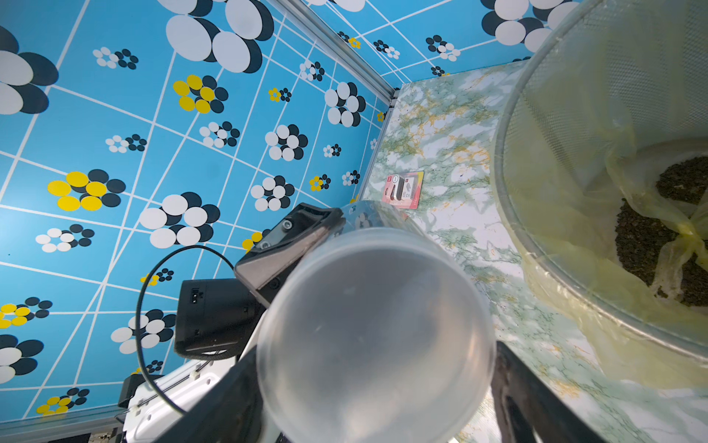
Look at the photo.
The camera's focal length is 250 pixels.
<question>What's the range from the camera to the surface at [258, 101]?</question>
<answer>25.6in.</answer>
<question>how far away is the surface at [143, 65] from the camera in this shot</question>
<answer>20.0in.</answer>
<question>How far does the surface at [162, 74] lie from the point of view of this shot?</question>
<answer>20.8in.</answer>
